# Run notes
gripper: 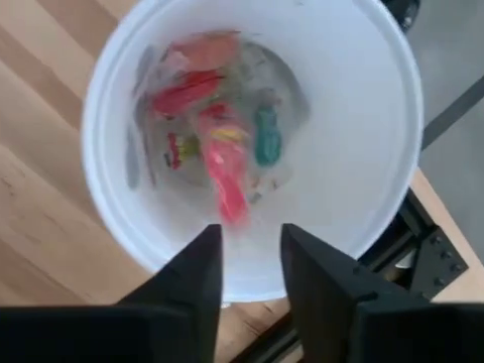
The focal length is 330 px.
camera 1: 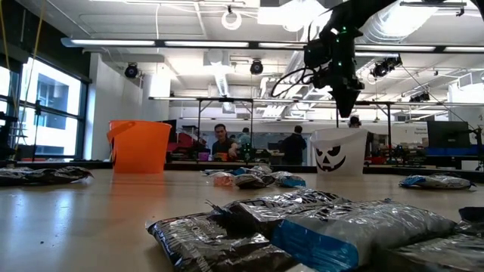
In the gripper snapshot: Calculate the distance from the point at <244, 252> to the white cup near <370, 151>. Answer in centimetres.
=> ~8.2cm.
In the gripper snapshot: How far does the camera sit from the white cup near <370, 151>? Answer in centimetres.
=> ~16.5cm.
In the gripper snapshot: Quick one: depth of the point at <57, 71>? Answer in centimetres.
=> ~21.4cm.
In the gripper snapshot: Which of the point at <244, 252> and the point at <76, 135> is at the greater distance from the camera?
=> The point at <76, 135>.
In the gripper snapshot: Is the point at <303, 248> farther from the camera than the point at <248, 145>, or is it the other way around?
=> The point at <248, 145>.
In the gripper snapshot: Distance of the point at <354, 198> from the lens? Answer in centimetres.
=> ~17.1cm.
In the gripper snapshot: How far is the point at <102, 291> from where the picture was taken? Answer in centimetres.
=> ~26.6cm.
